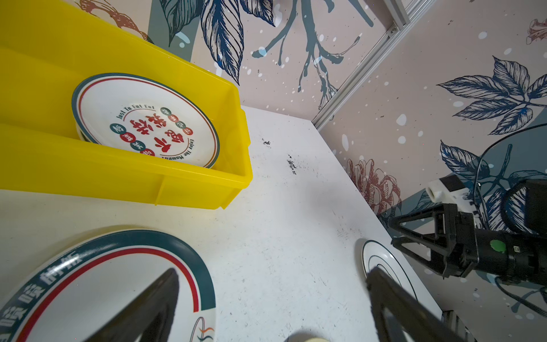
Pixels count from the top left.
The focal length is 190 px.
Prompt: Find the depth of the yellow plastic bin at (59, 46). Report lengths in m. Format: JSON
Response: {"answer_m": 0.289}

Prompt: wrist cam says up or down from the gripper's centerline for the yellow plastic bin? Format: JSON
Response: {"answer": "up"}

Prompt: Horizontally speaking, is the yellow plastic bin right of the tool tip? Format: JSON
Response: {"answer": false}

